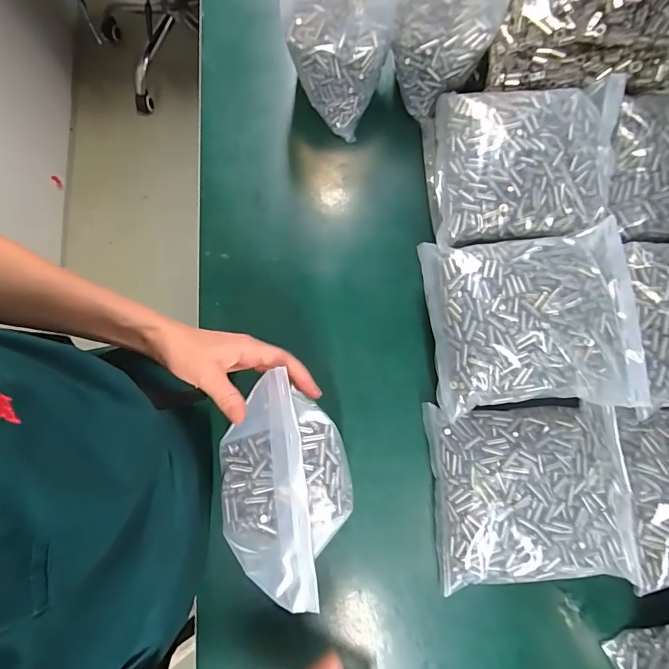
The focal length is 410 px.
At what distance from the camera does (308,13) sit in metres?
0.460

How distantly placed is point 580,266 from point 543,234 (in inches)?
1.92

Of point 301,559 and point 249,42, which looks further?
point 249,42

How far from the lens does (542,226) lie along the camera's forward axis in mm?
425

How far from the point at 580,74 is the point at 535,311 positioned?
0.271 meters

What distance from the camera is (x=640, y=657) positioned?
1.321ft

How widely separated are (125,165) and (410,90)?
52.49 inches

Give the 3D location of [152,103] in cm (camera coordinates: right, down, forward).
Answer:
(-61.5, -78.0, 139.2)

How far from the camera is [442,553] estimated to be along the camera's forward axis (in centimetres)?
42.5

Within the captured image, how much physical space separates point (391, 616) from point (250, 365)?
1.016ft

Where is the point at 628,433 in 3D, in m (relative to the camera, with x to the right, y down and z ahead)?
(0.307, 0.103, 0.430)

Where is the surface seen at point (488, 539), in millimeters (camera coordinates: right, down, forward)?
(151, 202, 404)

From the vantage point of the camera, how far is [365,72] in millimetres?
477

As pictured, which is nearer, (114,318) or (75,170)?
(114,318)

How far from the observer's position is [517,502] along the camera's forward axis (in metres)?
0.408

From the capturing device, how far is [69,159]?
142.7 cm

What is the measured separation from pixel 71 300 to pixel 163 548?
0.200 meters

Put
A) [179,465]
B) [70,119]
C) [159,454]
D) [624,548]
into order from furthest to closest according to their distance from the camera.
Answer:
[70,119] → [624,548] → [179,465] → [159,454]

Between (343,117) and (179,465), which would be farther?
(343,117)

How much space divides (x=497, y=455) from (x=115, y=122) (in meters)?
1.633

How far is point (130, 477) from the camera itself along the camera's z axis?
25.1 cm

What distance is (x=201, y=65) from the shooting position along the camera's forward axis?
23.34 inches

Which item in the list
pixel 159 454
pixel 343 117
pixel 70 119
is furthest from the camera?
pixel 70 119
